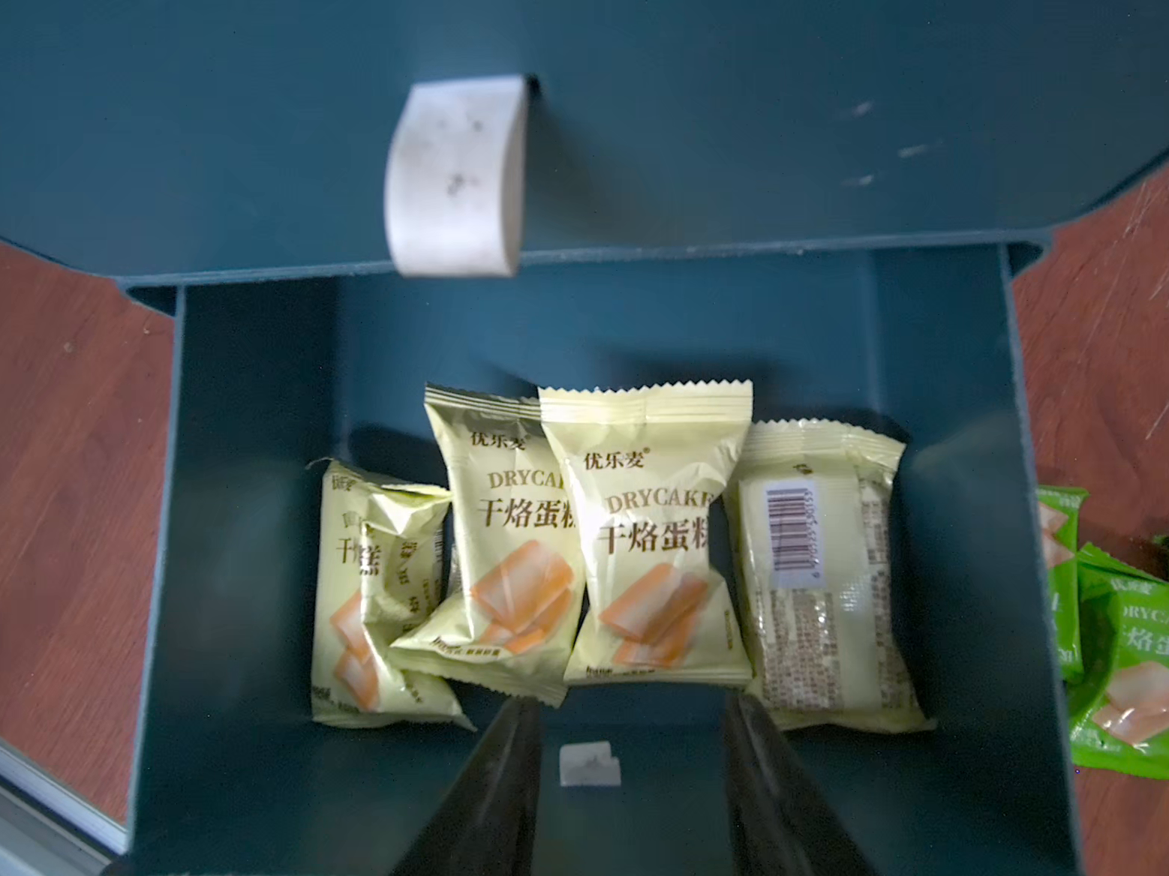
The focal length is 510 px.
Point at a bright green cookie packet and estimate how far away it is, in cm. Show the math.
Location: (1147, 626)
Edge pixels: (1136, 774), (1147, 575)
Span in pixels = √((1147 - 1136)² + (774 - 575)²) = 199 px
Physical span ≈ 7.3 cm
Distance = focal length × physical span / span in pixels = 510 × 7.3 / 199 = 18.7 cm
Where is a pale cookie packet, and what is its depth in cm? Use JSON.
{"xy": [647, 445], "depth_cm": 13.3}
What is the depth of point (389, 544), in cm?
13.9
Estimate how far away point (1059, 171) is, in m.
0.073
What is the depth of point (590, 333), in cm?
16.4
